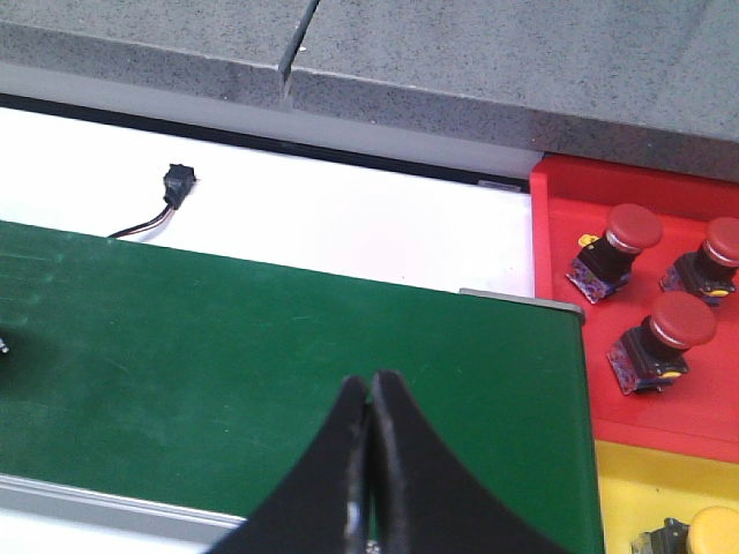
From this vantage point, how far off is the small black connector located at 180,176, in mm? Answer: 478
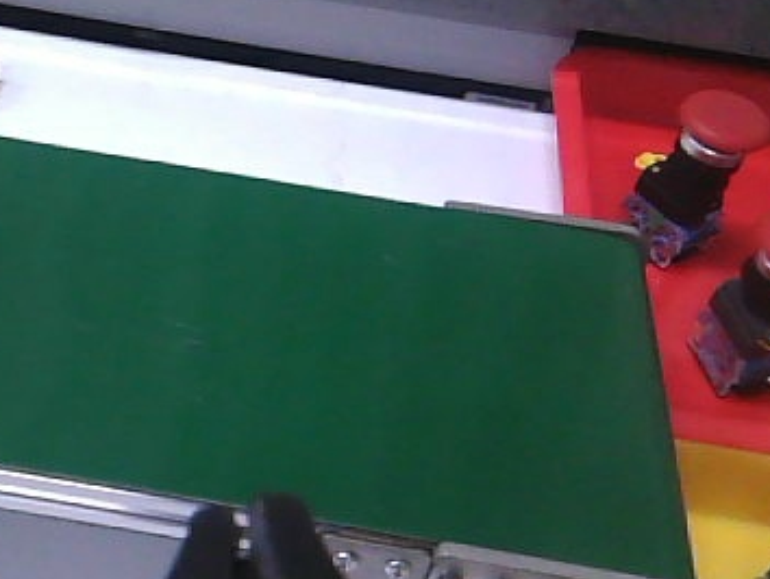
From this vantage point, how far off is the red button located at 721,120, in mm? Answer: 450
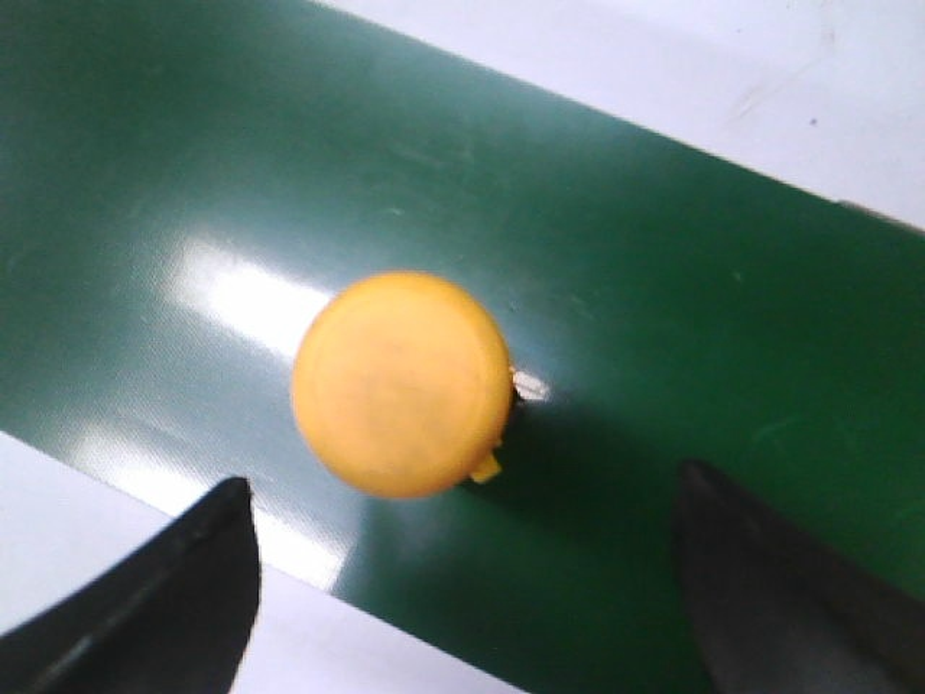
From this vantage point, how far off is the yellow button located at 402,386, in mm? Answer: 101
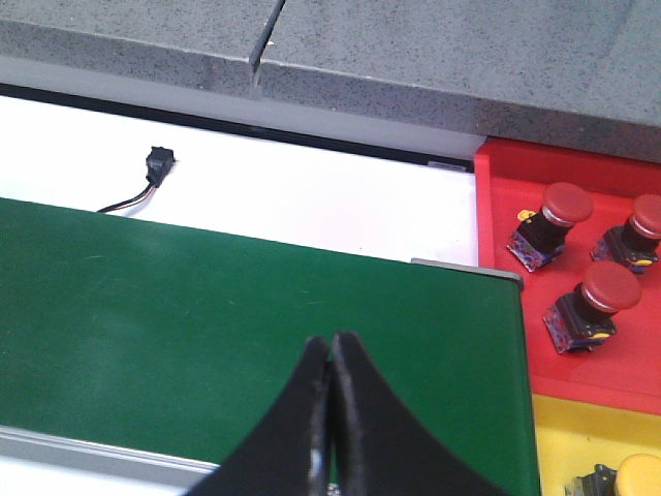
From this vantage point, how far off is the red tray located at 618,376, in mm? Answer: 385
